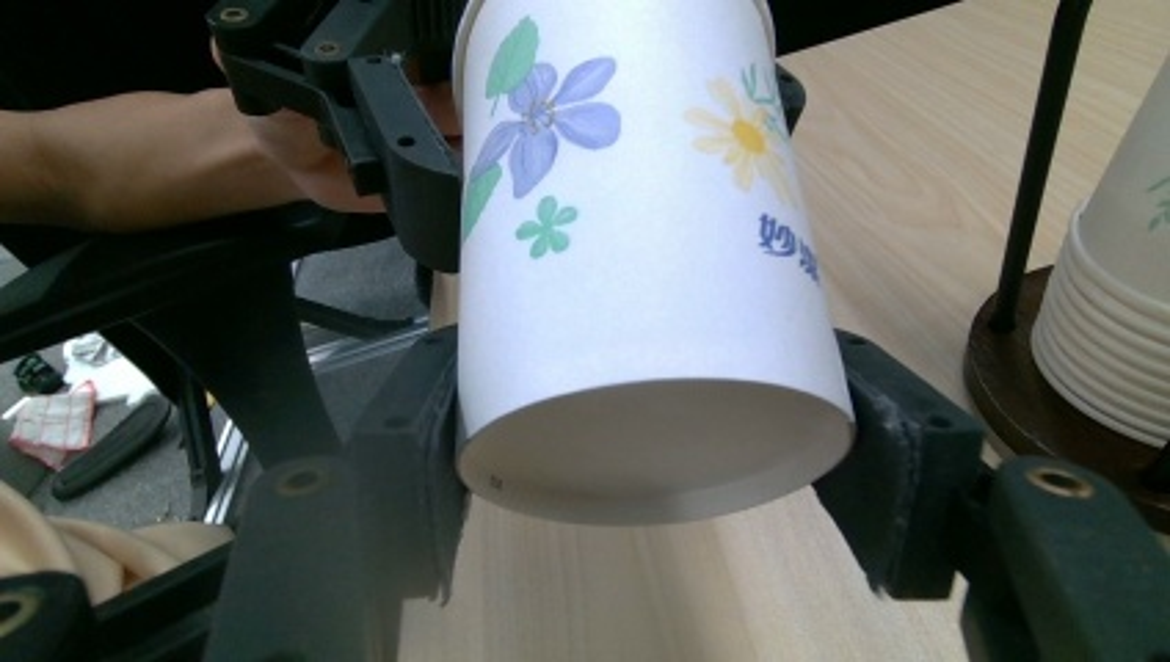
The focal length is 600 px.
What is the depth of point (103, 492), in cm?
126.5
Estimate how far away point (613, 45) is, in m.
0.069
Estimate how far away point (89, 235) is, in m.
0.384
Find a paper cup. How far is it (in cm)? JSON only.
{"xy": [655, 393], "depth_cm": 6.1}
